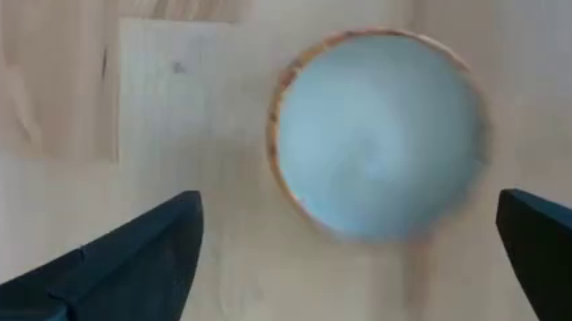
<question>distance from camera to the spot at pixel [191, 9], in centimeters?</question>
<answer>13</answer>
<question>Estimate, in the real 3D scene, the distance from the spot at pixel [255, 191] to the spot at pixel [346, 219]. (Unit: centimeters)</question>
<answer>3</answer>
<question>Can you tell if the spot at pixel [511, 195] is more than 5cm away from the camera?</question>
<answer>Yes</answer>
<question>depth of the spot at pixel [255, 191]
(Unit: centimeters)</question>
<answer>14</answer>
